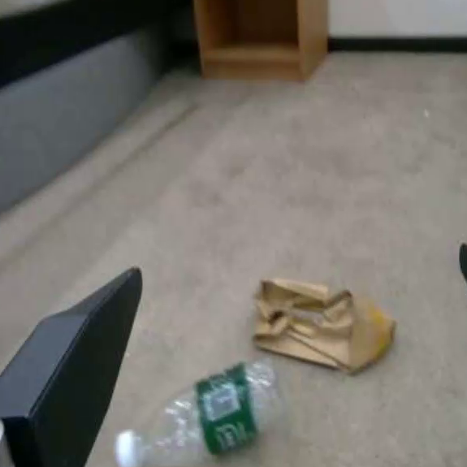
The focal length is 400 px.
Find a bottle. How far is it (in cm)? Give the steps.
Location: (214, 417)
Edge pixels: (115, 458), (278, 389)
Apparent size = √((278 - 115)² + (458 - 389)²) = 177 px
Real size ≈ 17.7 cm
Distance = focal length × real size / apparent size = 400 × 17.7 / 177 = 40.0 cm
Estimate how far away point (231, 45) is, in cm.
153.4
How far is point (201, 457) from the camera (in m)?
0.432
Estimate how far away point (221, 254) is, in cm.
70.0
